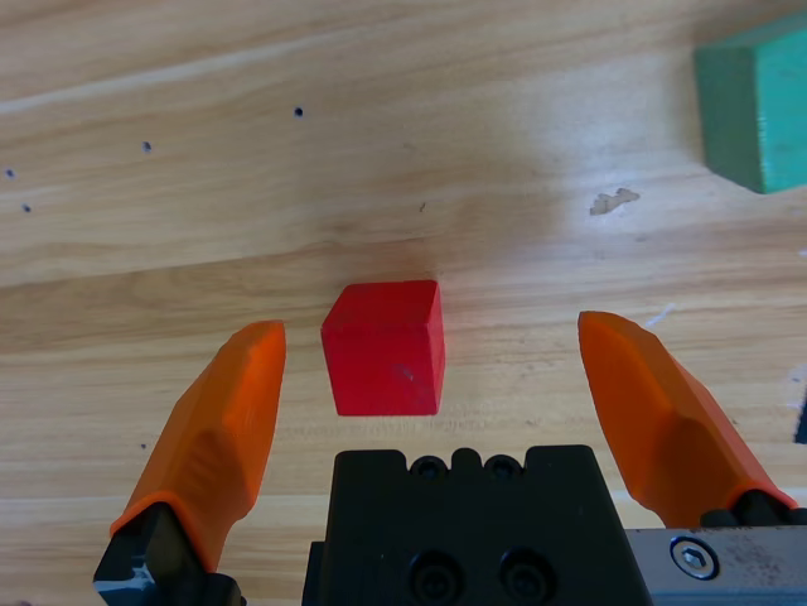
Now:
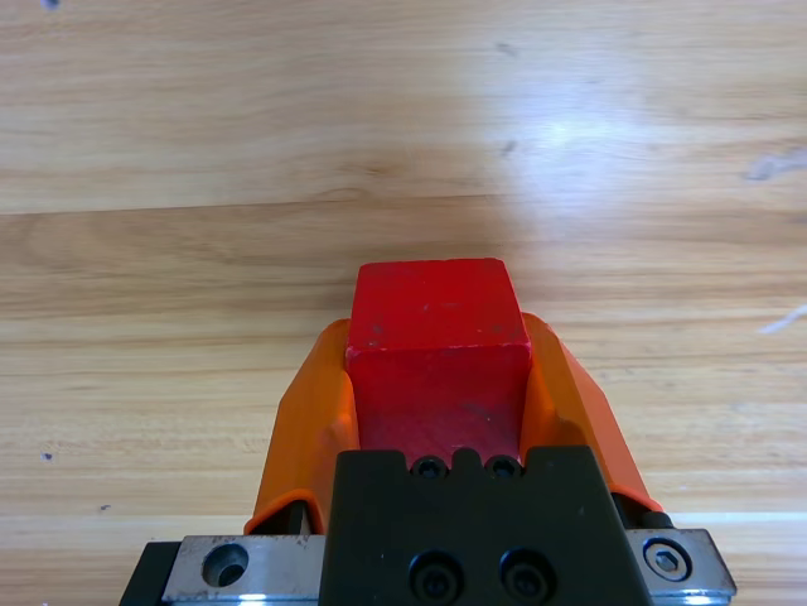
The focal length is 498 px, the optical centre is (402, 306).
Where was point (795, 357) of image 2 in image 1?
[679, 345]
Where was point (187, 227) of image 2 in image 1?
[227, 274]
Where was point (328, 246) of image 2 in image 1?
[316, 281]
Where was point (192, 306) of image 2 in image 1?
[233, 327]
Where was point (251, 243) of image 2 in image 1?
[267, 281]
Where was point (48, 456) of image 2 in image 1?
[143, 446]
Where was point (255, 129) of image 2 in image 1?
[263, 208]
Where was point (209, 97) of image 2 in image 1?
[235, 192]
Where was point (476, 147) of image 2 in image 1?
[401, 207]
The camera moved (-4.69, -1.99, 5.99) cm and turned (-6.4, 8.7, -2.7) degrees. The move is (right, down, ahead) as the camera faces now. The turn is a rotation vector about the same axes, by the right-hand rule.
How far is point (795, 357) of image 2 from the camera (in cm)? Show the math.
In image 1: (679, 345)
Lens distortion: small
With the camera's turn undone = (679, 345) rotated by (6.4, -8.7, 2.7) degrees = (586, 299)
Disparity in x = 586 - 795 = -209 px
Pixels from centre = 586 - 402 = 184 px
Depth = (focal length * move right - pixels from centre * move ahead) / disparity = (498 * (-4.69) - 184 * 5.99) / (-209) = (-2335.62 - 1102.16) / (-209) = -3437.78 / (-209) = 16.4 cm
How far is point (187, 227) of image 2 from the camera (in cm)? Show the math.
In image 1: (227, 274)
Lens distortion: small
With the camera's turn undone = (227, 274) rotated by (6.4, -8.7, 2.7) degrees = (136, 202)
Disparity in x = 136 - 187 = -51 px
Pixels from centre = 136 - 402 = -266 px
Depth = (focal length * move right - pixels from centre * move ahead) / disparity = (498 * (-4.69) - (-266) * 5.99) / (-51) = (-2335.62 - (-1593.34)) / (-51) = -742.28 / (-51) = 14.6 cm
